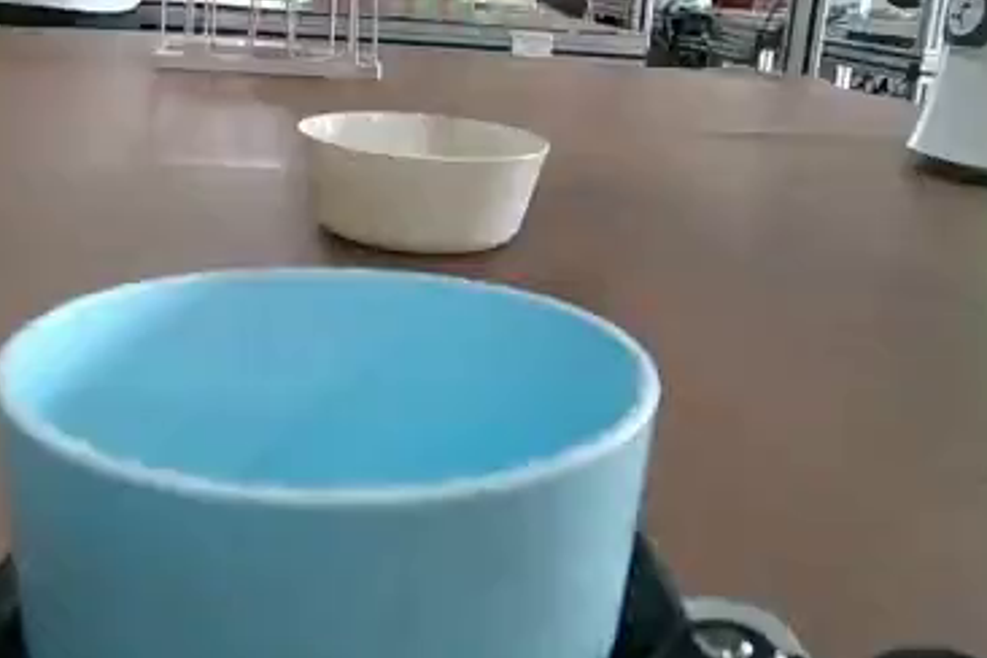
Input: What vertical correction in the tool frame aligns the tool tip with the blue cup?
(a) up by 33 mm (b) down by 33 mm
Output: a
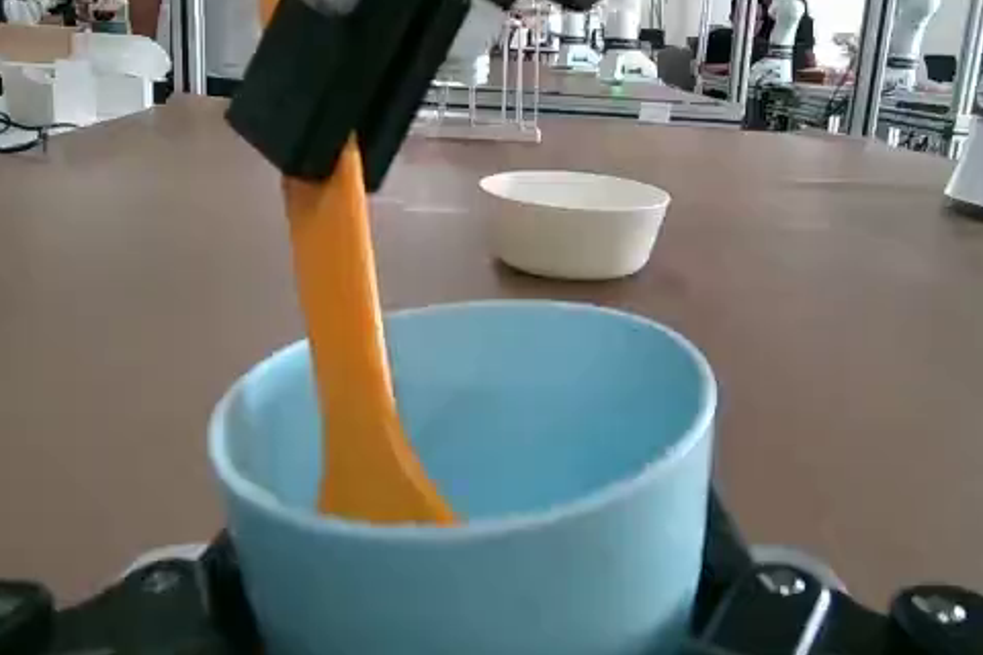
Input: What vertical correction in the tool frame aligns the tool tip with the blue cup in mm? A rough figure will do.
Output: Up by 16 mm.
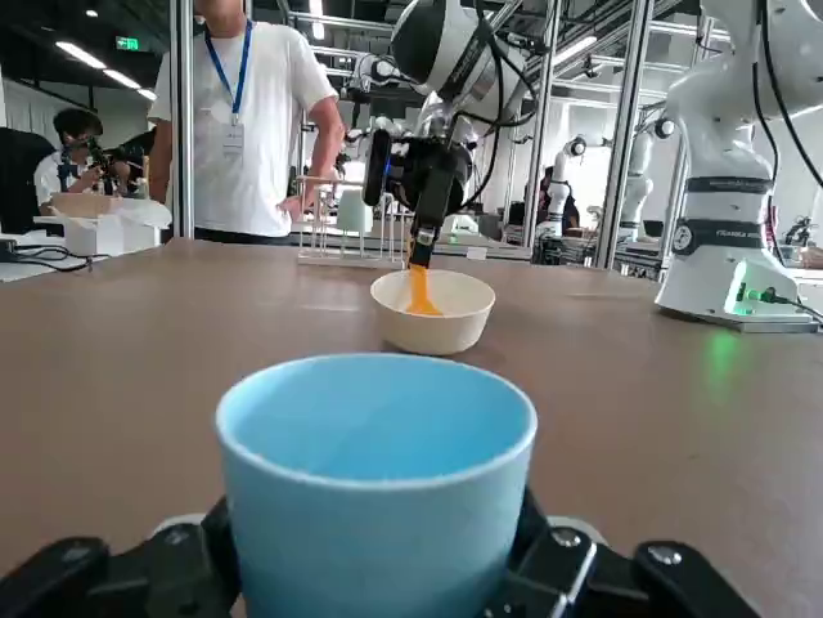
Input: What vertical correction in the tool frame aligns the tool tip with the blue cup in mm? A rough figure will do.
Output: Up by 6 mm.
